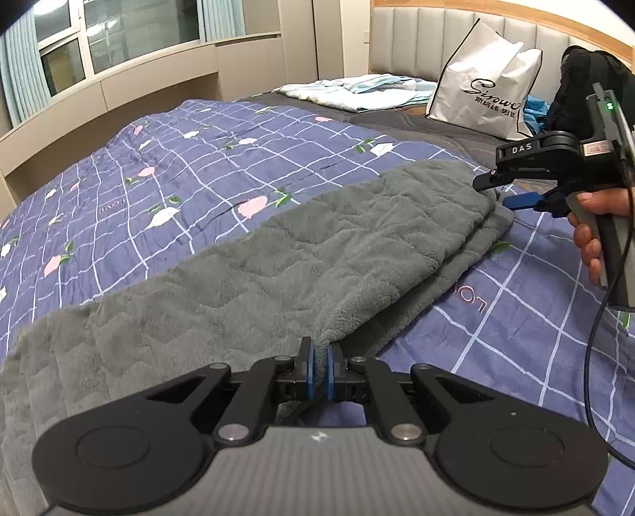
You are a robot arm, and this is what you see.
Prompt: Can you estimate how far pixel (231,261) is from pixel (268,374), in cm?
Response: 16.8

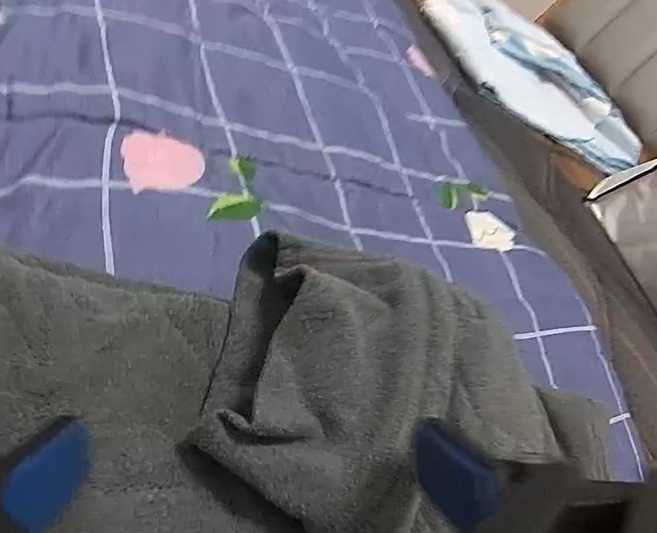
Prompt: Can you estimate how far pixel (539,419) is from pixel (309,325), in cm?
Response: 9.7

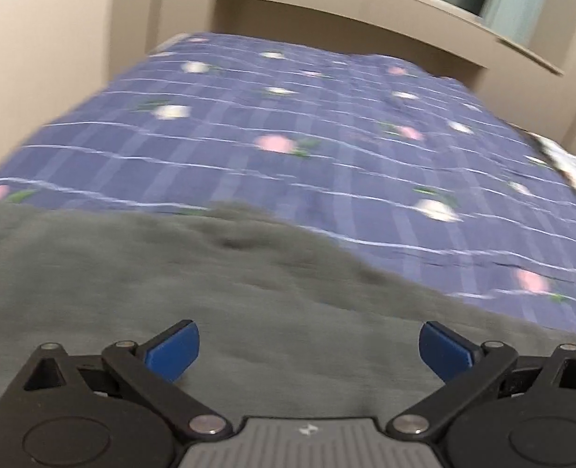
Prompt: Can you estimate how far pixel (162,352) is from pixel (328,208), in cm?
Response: 27.5

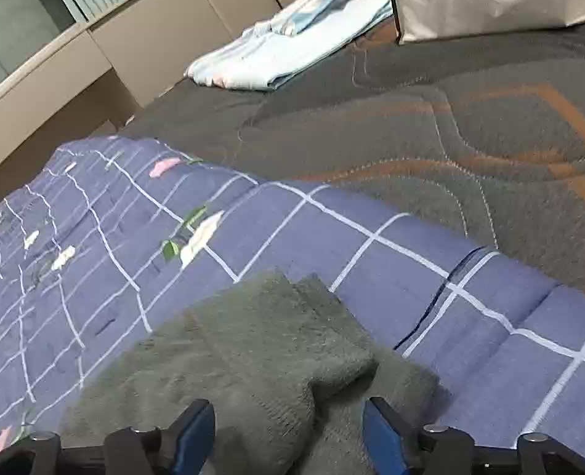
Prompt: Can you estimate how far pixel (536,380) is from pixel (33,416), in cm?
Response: 34.1

